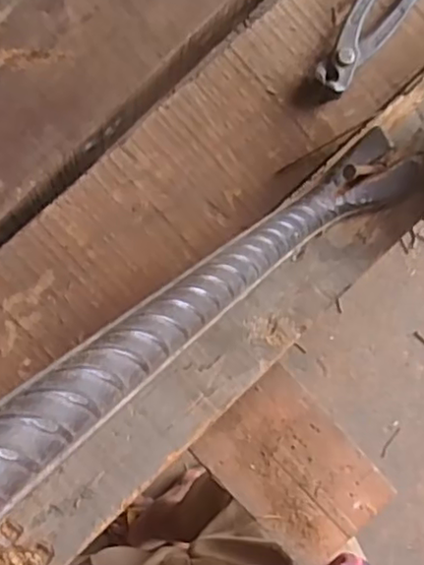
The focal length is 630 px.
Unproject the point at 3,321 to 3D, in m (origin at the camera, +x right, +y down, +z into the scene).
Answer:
(-0.149, 0.030, 0.452)

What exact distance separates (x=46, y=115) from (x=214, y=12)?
147 millimetres

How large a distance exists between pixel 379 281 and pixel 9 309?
3.225ft

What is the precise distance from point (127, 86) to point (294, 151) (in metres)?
0.13

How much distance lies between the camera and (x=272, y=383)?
53.6cm

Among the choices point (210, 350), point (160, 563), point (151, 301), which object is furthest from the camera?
point (160, 563)

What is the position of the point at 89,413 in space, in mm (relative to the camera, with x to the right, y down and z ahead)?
(-42, 46, 212)

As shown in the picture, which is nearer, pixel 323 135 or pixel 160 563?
pixel 323 135

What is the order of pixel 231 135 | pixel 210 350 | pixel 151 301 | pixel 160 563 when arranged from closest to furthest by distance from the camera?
pixel 151 301
pixel 210 350
pixel 231 135
pixel 160 563

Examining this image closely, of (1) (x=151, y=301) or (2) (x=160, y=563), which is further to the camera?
(2) (x=160, y=563)

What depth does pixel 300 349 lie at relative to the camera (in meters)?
1.28

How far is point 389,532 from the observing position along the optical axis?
1255 mm

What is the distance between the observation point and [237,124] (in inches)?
19.08

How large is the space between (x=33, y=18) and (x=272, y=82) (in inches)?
6.96

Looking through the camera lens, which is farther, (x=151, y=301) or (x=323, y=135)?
(x=323, y=135)

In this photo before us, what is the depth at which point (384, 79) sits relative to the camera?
498 mm

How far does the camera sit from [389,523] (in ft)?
4.14

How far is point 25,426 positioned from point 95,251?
0.935 feet

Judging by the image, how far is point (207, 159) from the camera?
0.48 metres

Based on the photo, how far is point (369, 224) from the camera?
0.45 m

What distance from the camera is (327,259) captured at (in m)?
0.44

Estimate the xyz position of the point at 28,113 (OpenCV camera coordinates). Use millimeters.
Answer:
(-132, -118, 472)
